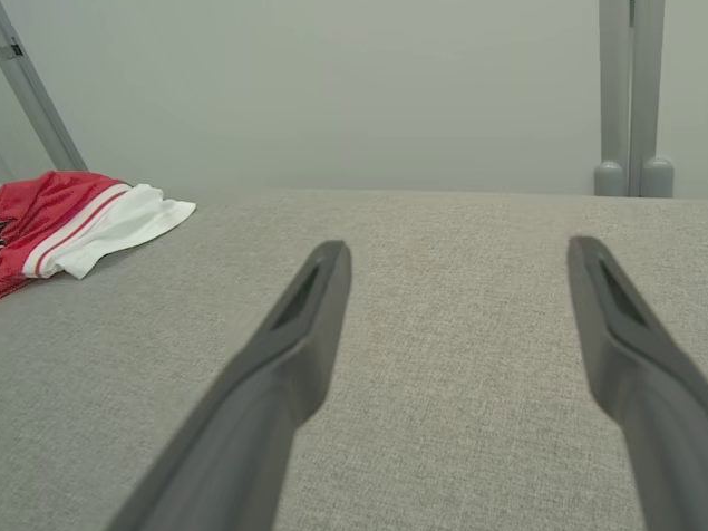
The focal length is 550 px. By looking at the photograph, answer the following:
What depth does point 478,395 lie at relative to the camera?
0.876 ft

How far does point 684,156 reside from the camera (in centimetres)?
62.5

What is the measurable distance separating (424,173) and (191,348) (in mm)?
513

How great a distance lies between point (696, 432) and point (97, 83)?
104.2 cm

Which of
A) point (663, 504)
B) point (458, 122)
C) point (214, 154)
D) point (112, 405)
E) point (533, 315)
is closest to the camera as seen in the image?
point (663, 504)

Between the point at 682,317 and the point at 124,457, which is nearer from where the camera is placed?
the point at 682,317

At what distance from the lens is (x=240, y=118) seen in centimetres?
87.0

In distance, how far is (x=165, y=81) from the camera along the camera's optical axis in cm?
88.4

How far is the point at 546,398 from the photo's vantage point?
0.254 m

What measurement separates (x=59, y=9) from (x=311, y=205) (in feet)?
2.181

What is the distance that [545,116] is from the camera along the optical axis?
66.6cm

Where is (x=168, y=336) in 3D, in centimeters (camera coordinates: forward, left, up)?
(37.5, 11.6, -4.4)

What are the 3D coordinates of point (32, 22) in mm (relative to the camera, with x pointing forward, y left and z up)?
(917, 515, 392)

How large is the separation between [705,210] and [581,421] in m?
0.212

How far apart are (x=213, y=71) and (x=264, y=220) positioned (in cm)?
45.1

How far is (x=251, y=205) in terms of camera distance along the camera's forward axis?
52.2cm

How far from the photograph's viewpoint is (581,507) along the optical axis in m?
0.212

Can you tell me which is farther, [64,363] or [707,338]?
[64,363]

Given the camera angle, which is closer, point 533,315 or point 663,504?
point 663,504

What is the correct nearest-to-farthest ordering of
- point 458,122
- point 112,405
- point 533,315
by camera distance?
point 533,315 < point 112,405 < point 458,122

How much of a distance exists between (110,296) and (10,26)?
75.5cm

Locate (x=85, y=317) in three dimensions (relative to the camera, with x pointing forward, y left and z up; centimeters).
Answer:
(42.2, 18.8, -3.5)

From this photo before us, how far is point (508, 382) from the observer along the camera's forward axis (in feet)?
0.879
